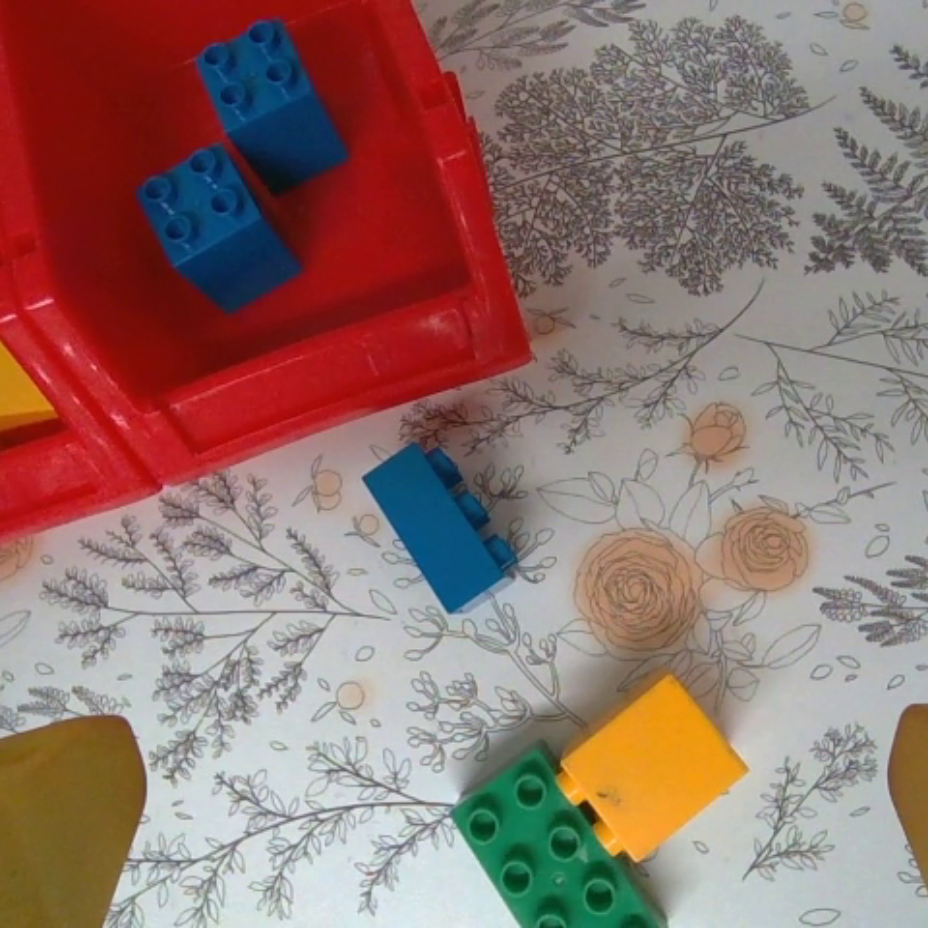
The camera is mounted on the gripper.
A ruler laid along the blue lego @ (435, 517) would read about 4.8 cm.
The breadth of the blue lego @ (435, 517) is about 2.4 cm.
The real width of the yellow brick @ (654, 764) is roughly 3.9 cm.
